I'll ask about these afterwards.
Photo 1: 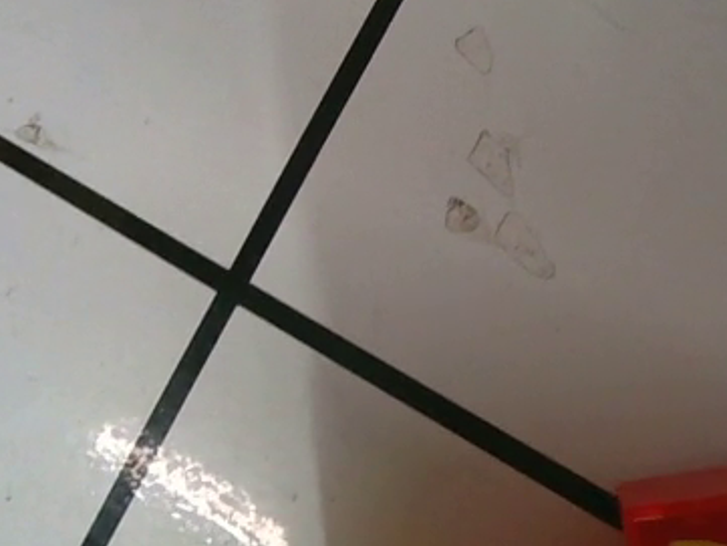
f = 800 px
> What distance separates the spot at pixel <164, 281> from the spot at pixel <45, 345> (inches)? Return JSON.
{"estimate_in": 0.9}
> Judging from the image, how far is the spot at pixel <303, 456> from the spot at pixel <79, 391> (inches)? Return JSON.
{"estimate_in": 1.5}
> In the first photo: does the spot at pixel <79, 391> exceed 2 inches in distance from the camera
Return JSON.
{"estimate": true}
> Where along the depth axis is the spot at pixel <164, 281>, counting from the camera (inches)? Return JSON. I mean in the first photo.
{"estimate_in": 5.1}
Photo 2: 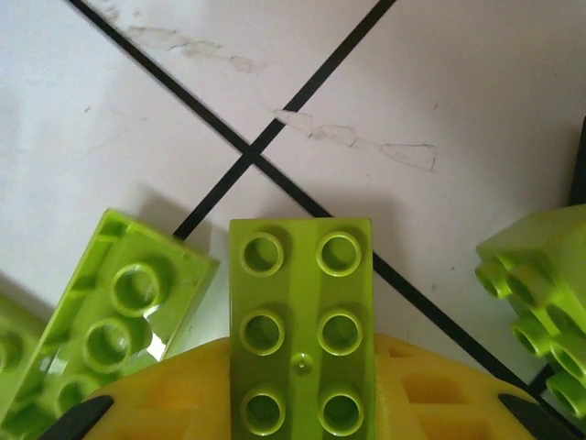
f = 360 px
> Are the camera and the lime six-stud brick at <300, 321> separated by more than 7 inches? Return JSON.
{"estimate": false}
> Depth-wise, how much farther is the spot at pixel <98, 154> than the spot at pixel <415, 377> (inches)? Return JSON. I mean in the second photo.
{"estimate_in": 1.5}
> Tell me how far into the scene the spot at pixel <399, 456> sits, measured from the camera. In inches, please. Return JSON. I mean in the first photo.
{"estimate_in": 4.7}
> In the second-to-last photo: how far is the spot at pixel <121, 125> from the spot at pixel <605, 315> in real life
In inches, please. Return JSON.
{"estimate_in": 3.3}
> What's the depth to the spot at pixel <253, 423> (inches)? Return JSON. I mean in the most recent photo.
{"estimate_in": 3.2}
